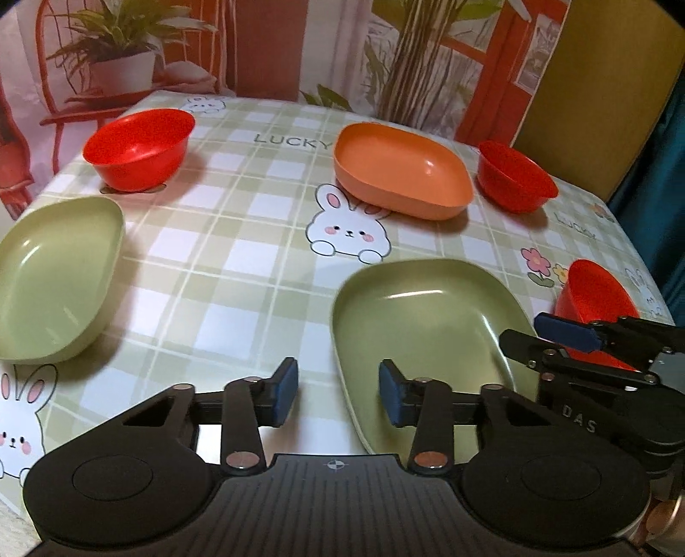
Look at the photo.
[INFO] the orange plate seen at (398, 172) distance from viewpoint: 32 centimeters
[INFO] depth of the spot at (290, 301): 20 centimeters
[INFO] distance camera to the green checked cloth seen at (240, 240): 23 centimeters
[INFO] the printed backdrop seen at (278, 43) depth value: 37 centimeters
